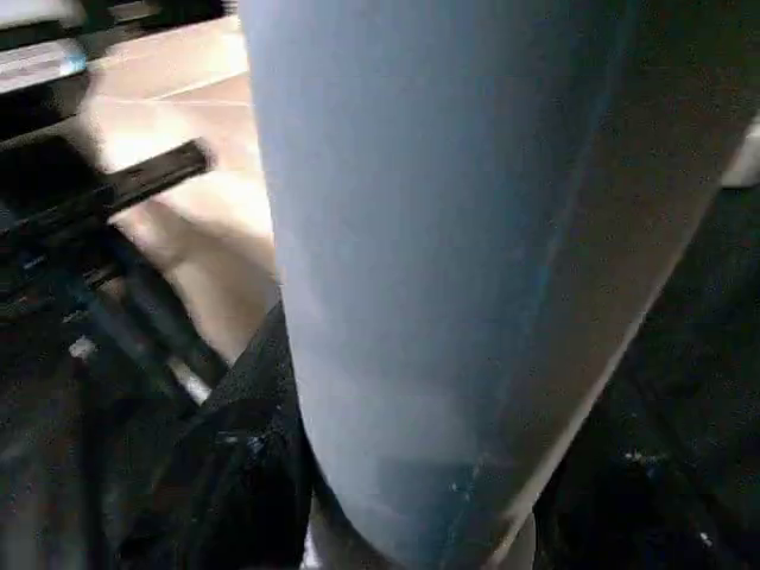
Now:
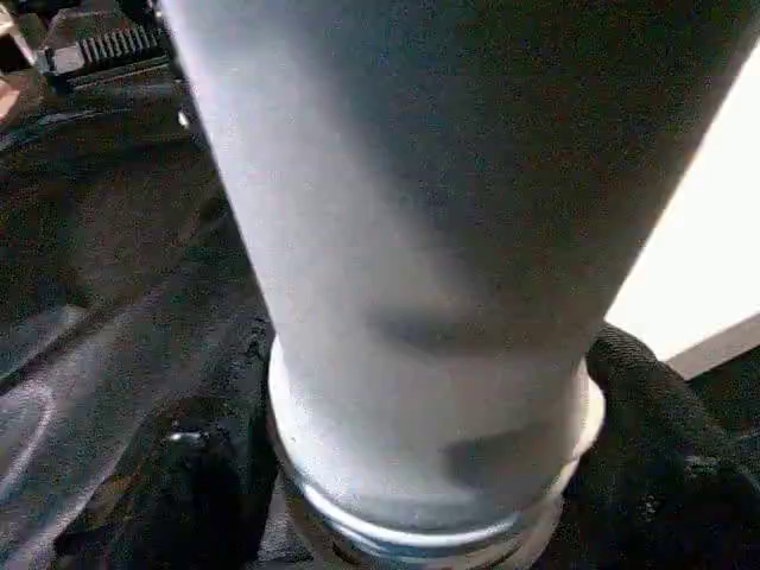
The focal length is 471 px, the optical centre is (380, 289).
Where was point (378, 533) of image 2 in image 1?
out of view
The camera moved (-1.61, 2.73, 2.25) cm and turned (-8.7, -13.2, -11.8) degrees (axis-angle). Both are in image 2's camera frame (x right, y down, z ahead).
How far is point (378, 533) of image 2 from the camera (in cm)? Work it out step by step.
In image 1: out of view, so can't triangulate
Depth by eye ≈ 7.3 cm
